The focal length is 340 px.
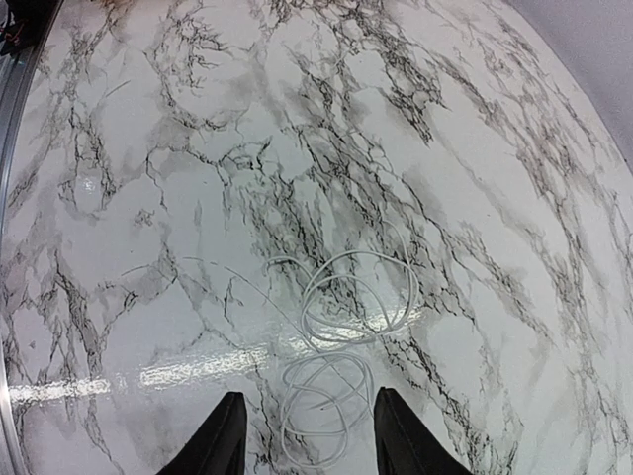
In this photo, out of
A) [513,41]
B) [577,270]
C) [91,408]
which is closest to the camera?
[91,408]

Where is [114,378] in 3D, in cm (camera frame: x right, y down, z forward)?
(-13.0, 9.6, 18.9)

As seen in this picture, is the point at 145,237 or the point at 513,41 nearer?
the point at 145,237

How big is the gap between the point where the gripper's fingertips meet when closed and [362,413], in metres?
0.125

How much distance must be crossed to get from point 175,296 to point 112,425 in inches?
4.03

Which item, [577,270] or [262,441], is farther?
[577,270]

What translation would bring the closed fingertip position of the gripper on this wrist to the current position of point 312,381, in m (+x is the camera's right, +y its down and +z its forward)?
(0.001, 0.040, 0.108)

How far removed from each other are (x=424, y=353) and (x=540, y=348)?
0.107 meters

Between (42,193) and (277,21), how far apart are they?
291mm

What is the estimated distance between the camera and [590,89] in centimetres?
35.0

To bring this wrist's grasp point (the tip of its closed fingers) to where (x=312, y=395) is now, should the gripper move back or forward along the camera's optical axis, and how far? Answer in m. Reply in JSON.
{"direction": "forward", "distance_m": 0.105}

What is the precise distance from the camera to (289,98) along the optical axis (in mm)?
279

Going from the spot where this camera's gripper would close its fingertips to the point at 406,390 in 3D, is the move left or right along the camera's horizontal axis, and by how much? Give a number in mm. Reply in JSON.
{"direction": "right", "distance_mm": 63}

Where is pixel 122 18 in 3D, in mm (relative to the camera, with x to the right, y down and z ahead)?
(-227, -264, 315)

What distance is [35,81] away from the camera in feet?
0.901

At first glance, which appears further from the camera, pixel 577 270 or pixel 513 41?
pixel 513 41

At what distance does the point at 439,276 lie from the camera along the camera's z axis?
23.3 cm

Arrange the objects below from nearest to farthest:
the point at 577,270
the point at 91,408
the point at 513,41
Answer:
the point at 91,408
the point at 577,270
the point at 513,41

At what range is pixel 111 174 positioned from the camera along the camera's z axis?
0.789 feet

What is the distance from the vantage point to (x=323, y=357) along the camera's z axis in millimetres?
208

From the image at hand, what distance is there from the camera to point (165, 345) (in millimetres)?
201

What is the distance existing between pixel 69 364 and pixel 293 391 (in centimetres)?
15.9

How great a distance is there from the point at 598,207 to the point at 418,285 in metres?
0.249

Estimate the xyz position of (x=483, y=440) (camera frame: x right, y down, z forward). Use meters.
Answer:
(0.125, 0.147, 0.192)

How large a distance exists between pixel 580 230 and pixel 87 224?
1.434 feet

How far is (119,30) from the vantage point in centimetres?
30.7

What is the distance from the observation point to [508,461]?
18.6 cm
